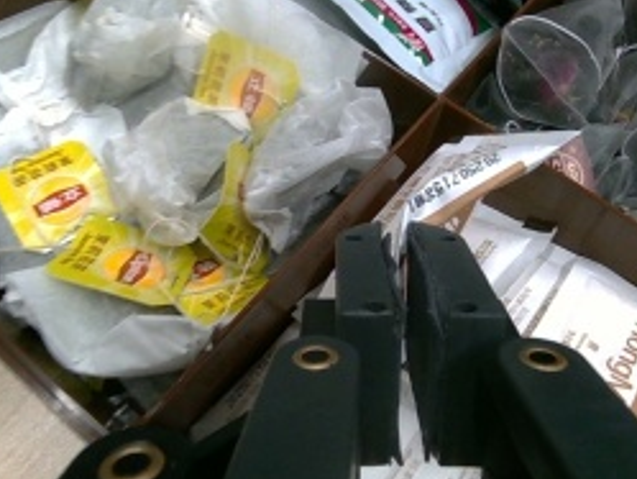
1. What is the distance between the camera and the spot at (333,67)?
around 166 millimeters
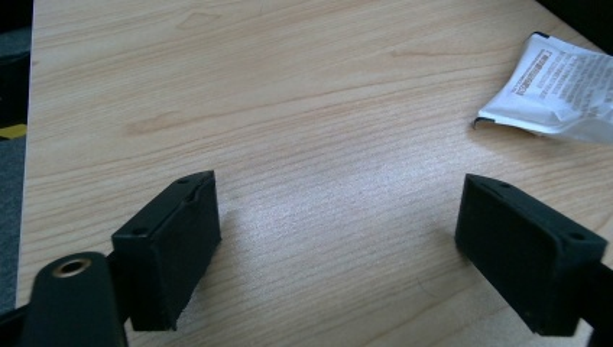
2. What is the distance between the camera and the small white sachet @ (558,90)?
around 118 millimeters
